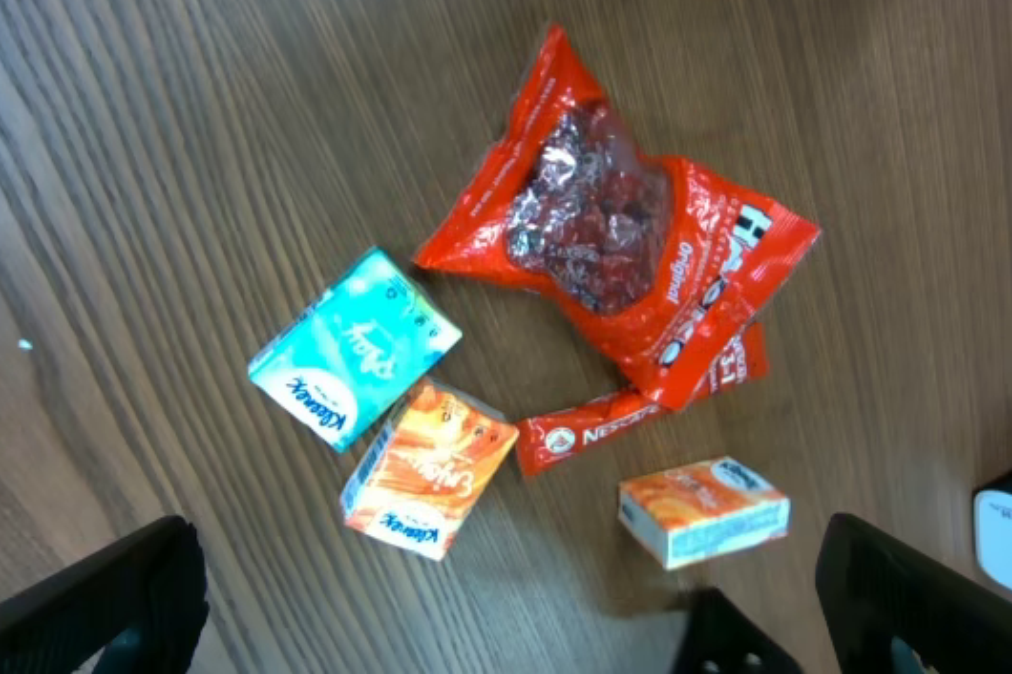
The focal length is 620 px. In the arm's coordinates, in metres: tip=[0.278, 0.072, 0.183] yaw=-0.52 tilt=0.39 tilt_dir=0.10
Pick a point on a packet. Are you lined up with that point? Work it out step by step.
Packet: at (606, 226)
Going straight down, the gripper lands at: (375, 322)
Error right in the picture ≈ 0.098 m
Error up in the picture ≈ 0.039 m
Picture right, in the arm's axes = (cos(yaw), sin(yaw)) = (cos(-0.52), sin(-0.52)) = (0.868, -0.497)
Picture up, in the arm's axes = (-sin(yaw), cos(yaw)) = (0.497, 0.868)
Move = error right × picture right + error up × picture up = 0.098 × (0.868, -0.497) + 0.039 × (0.497, 0.868) = (0.104, -0.015) m
Target = tip + move = (0.278, 0.072) + (0.104, -0.015) = (0.382, 0.057) m
Distance to move = √(0.104² + (-0.015)²) = 0.105 m
Lined up (within 0.02 m)? 0.105 ≥ 0.02, so no
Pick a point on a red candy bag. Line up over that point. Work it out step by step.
Red candy bag: at (558, 434)
Going straight down, the gripper lands at: (375, 322)
Error right in the picture ≈ 0.092 m
Error up in the picture ≈ -0.068 m
Picture right, in the arm's axes = (cos(yaw), sin(yaw)) = (cos(-0.52), sin(-0.52)) = (0.868, -0.497)
Picture up, in the arm's axes = (-sin(yaw), cos(yaw)) = (0.497, 0.868)
Move = error right × picture right + error up × picture up = 0.092 × (0.868, -0.497) + (-0.068) × (0.497, 0.868) = (0.046, -0.105) m
Target = tip + move = (0.278, 0.072) + (0.046, -0.105) = (0.324, -0.033) m
Distance to move = √(0.046² + (-0.105)²) = 0.115 m
Lined up before the move (within 0.02 m)? 0.115 ≥ 0.02, so no
